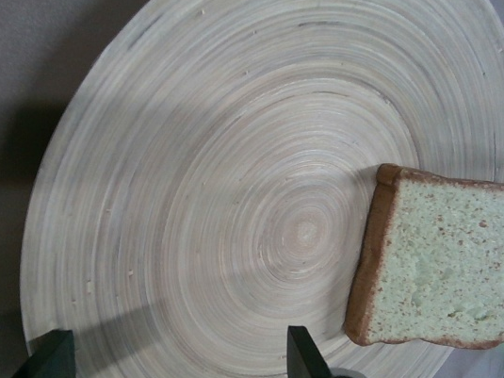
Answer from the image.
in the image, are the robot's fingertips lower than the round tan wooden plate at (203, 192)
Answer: yes
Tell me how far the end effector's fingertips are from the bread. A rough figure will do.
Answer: about 18 centimeters
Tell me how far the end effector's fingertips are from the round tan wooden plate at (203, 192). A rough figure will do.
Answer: about 7 centimeters
